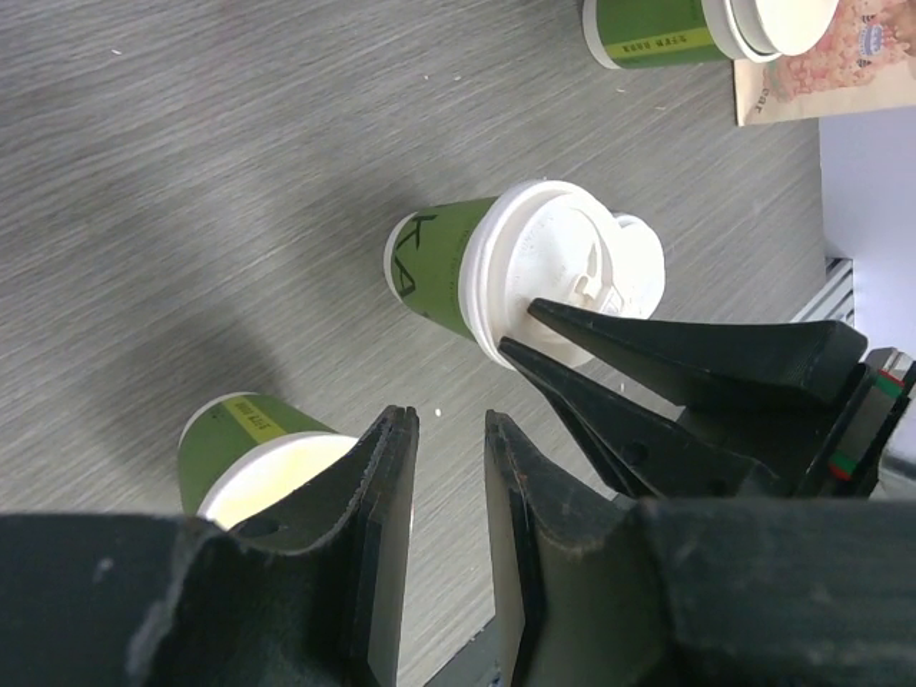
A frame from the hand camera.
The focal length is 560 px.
* **the white lid located at <787, 27> sideways distance from gripper:** 7.0 inches right
* **the green paper cup located at <249, 450> left/right of gripper:** left
* **range to the green paper cup located at <249, 450>:** 8.1 inches
* **the white lid located at <787, 27> ahead of fingertips along the approach axis:** 9.2 inches
